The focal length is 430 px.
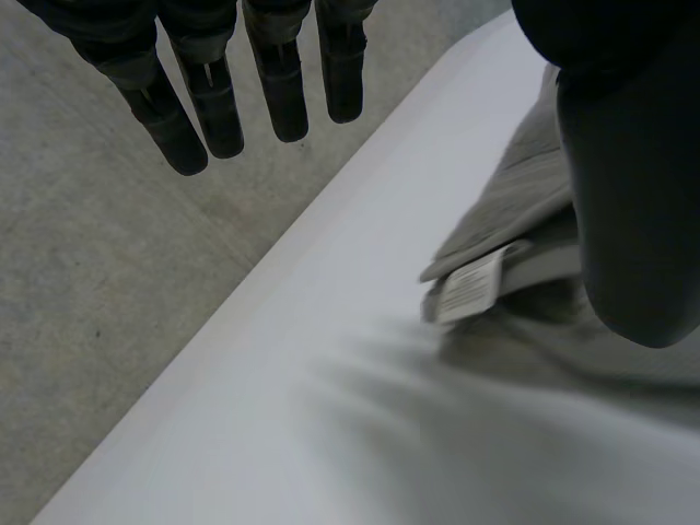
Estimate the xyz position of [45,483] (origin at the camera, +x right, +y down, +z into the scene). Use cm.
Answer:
(-38.8, 27.7, 54.0)

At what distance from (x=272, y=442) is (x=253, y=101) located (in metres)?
0.55

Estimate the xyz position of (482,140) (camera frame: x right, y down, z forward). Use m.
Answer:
(0.145, -0.138, 0.470)

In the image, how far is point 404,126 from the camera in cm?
70.5

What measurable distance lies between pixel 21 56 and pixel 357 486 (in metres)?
0.64

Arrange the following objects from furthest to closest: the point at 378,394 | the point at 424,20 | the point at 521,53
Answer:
the point at 424,20 > the point at 521,53 > the point at 378,394

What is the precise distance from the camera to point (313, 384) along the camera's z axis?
13.08 inches

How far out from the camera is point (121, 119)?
587 millimetres

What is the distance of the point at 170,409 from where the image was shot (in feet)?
1.59

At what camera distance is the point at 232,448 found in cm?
33.9

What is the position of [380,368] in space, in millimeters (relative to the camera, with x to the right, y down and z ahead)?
(20, 70, 295)

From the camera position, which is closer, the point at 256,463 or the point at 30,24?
the point at 256,463

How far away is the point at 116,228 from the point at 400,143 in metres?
0.42

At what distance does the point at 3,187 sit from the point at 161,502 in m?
0.43

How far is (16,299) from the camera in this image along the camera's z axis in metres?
0.53

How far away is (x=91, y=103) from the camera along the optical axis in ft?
1.86

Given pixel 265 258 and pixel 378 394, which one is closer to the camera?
pixel 378 394

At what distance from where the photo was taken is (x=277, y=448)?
0.30 metres

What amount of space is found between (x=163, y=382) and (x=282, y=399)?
0.31 m

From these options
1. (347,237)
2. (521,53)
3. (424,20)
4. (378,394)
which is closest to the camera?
(378,394)

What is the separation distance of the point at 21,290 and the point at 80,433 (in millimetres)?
201

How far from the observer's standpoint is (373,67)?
31.75 inches
